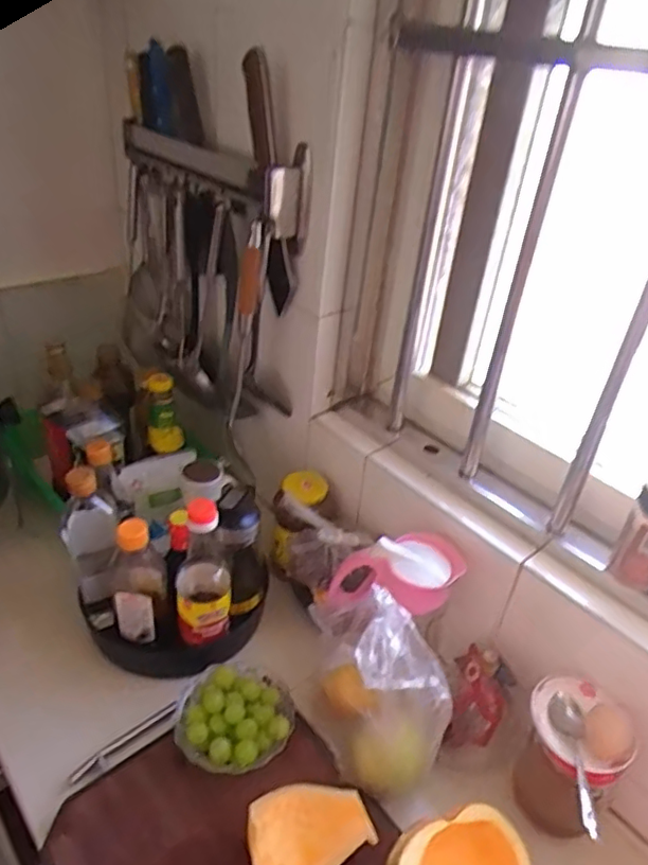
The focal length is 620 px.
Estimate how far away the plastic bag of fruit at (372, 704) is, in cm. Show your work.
Opposite edges: (350, 604), (408, 791)
True size parallel to the image plane ≈ 21.6 cm
Size in the image = √((408 - 350)² + (791 - 604)²) = 196 px
Depth = focal length × true size / size in the image = 620 × 21.6 / 196 = 68.3 cm
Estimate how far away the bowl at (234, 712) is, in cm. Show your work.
Opposite edges: (175, 721), (295, 720)
True size parallel to the image plane ≈ 13.8 cm
Size in the image = √((295 - 175)² + (721 - 720)²) = 120 px
Depth = focal length × true size / size in the image = 620 × 13.8 / 120 = 71.3 cm
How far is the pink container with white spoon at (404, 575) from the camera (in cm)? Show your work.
Opposite edges: (339, 564), (460, 577)
True size parallel to the image plane ≈ 15.2 cm
Size in the image = √((460 - 339)² + (577 - 564)²) = 122 px
Depth = focal length × true size / size in the image = 620 × 15.2 / 122 = 77.2 cm
